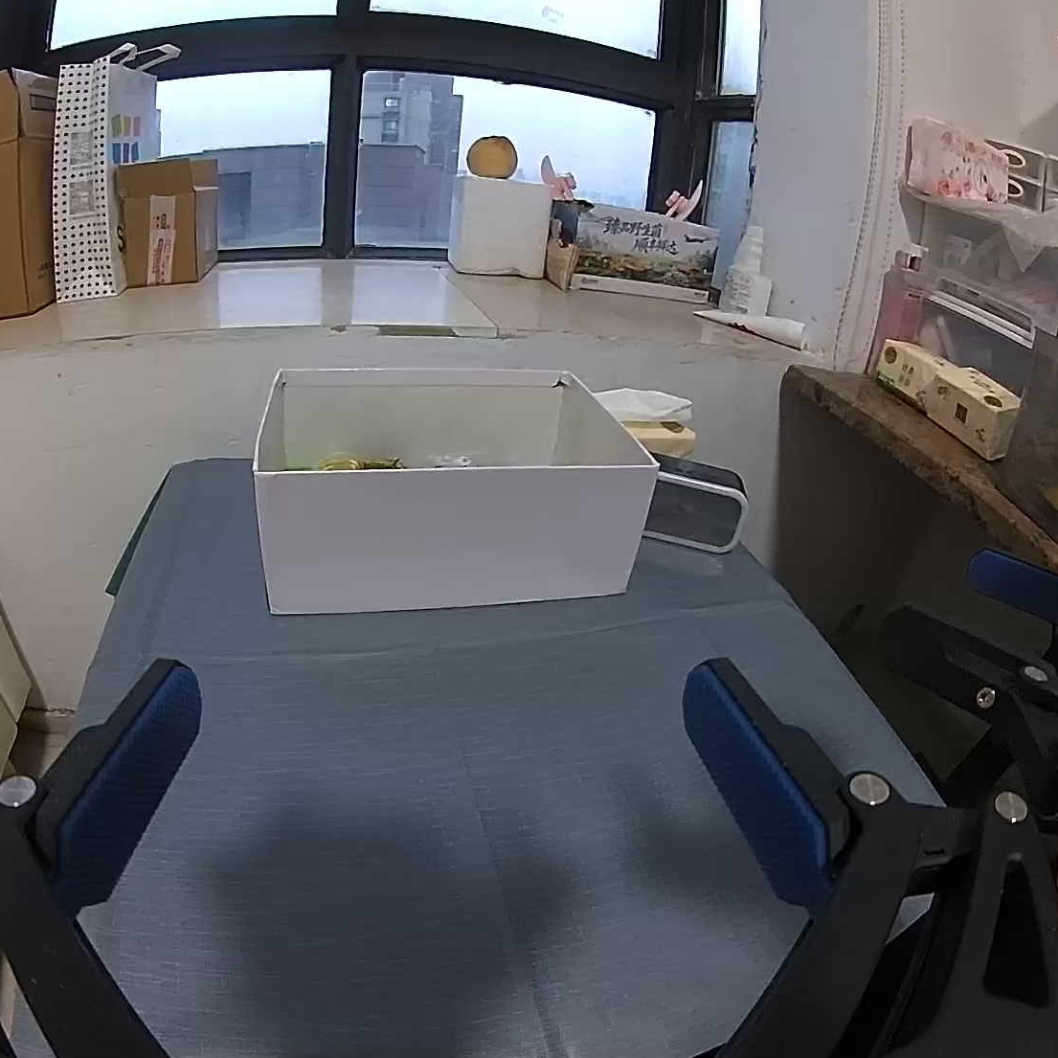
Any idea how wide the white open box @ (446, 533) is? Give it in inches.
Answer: approx. 11.0 inches
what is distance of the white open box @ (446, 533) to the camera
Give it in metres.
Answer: approx. 0.402 metres
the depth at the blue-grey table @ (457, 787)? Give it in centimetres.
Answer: approx. 30.6 centimetres
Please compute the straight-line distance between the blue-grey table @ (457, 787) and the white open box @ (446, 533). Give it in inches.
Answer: approx. 6.7 inches
